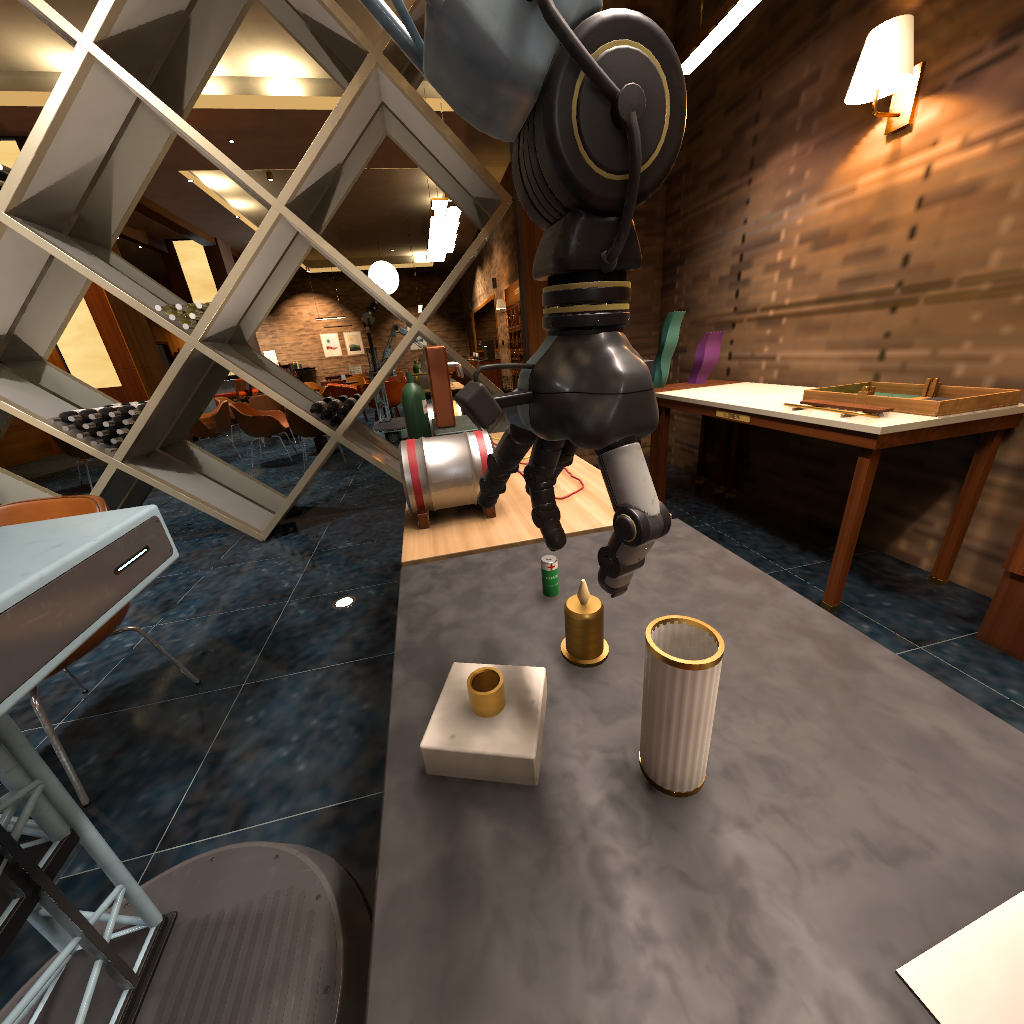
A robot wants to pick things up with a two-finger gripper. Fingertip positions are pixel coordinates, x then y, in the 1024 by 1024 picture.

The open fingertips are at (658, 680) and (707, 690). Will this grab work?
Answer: No

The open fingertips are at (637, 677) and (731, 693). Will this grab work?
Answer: Yes

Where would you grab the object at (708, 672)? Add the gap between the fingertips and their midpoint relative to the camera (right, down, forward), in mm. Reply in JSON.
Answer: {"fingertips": [[631, 656], [734, 680]], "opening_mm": 79, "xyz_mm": [139, 129, 330]}

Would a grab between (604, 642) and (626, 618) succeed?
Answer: No

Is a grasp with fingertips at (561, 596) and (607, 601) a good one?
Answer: Yes

